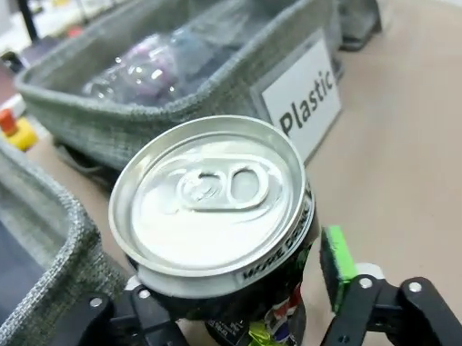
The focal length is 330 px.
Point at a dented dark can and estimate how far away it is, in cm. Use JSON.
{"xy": [213, 220], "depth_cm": 8.0}
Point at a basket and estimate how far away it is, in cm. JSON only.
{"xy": [108, 132], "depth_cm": 19.2}
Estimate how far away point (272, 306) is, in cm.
9.5
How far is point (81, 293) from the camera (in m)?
0.12
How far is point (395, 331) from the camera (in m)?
0.09
